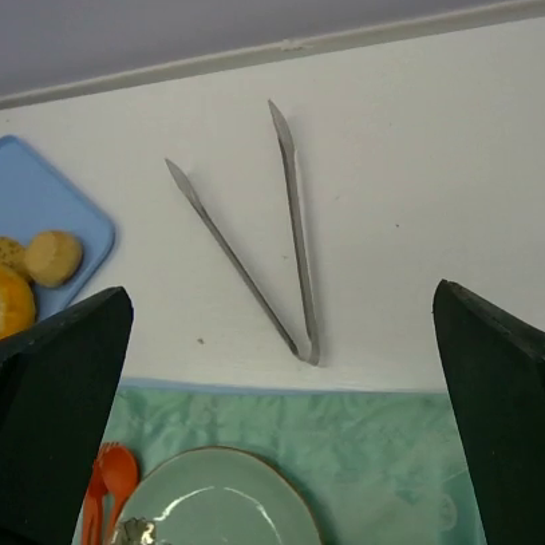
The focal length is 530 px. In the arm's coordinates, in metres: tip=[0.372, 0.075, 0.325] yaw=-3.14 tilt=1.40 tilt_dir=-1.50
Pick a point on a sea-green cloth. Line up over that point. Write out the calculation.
Sea-green cloth: pixel (375, 463)
Spot straight below the gripper: (443, 435)
Offset right in the image ~ -0.052 m
Offset up in the image ~ -0.016 m
Image right, in the arm's axes = (cos(yaw), sin(yaw)) = (cos(-3.14), sin(-3.14)) = (-1.000, -0.002)
Image up, in the arm's axes = (-sin(yaw), cos(yaw)) = (0.002, -1.000)
Move = offset right * image right + offset up * image up = -0.052 * (-1.000, -0.002) + (-0.016) * (0.002, -1.000) = (0.052, 0.016) m
New position = tip + move = (0.372, 0.075) + (0.052, 0.016) = (0.424, 0.091) m
Length of the move = sqrt(0.052**2 + 0.016**2) = 0.054 m
Lined up already (within 0.02 m)? 0.054 >= 0.02, so no
